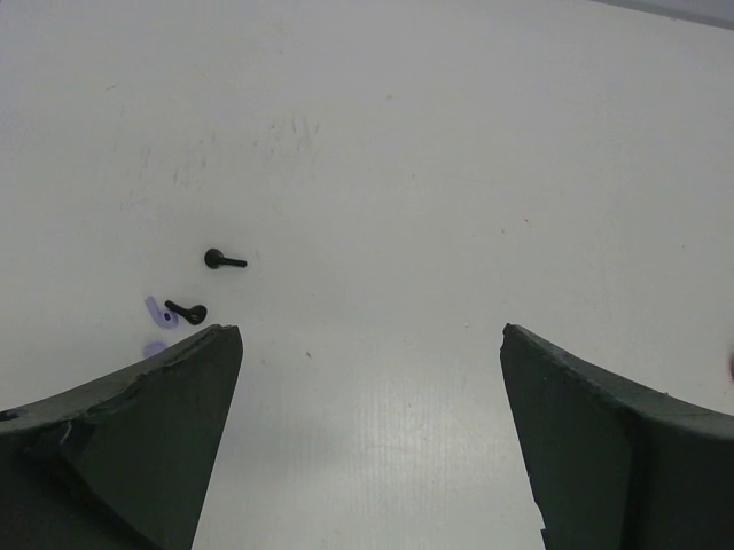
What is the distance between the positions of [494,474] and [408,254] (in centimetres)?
19.2

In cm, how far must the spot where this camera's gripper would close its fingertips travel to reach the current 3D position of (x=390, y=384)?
22.0

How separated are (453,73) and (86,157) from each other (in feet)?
1.140

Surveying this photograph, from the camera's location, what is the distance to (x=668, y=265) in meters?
0.437

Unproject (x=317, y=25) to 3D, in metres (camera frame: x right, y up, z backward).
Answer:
(-0.050, 0.251, -0.440)

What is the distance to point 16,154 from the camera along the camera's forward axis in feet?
1.168

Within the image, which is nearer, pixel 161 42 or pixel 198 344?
pixel 198 344

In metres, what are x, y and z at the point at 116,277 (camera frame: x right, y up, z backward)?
(-0.194, 0.001, -0.344)

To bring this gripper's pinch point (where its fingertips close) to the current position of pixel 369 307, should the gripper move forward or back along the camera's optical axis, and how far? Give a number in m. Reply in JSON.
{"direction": "forward", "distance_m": 0.223}

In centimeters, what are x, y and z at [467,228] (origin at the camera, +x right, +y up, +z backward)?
(9.1, 4.6, -40.9)

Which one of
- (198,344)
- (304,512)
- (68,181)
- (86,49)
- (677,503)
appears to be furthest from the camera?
(86,49)

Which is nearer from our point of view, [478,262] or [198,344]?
[198,344]

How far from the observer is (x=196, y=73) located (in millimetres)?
403

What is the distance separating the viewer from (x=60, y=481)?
6.6cm

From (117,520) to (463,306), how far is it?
1.093 feet

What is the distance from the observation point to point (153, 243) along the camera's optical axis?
356mm

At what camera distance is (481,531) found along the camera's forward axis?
341 millimetres

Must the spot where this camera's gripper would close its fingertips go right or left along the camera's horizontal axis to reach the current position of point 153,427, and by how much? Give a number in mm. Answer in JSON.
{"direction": "left", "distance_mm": 45}

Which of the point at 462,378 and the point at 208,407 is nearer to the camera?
the point at 208,407

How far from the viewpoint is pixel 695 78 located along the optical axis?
0.514 metres

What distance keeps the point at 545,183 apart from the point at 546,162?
0.082ft

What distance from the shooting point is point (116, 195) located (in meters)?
0.361

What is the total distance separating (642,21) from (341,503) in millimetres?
615

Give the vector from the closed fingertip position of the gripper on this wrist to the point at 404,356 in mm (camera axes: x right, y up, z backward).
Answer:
(30, -45, -218)

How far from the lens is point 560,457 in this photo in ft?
0.333

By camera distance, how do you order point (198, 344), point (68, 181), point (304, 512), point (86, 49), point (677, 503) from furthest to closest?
point (86, 49) → point (68, 181) → point (304, 512) → point (198, 344) → point (677, 503)

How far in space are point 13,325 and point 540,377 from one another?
1.205ft
